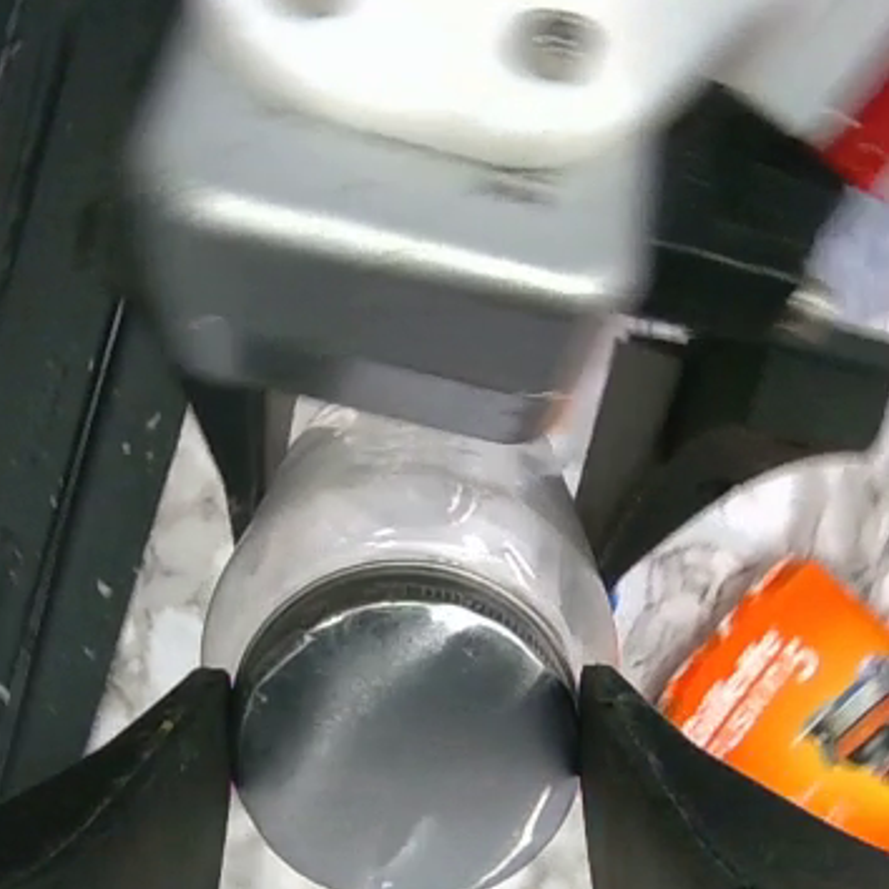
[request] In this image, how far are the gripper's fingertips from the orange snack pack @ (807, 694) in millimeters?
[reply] It's 306mm.
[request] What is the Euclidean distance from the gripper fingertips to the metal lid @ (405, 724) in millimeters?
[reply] The fingertips are 10mm from the metal lid @ (405, 724).
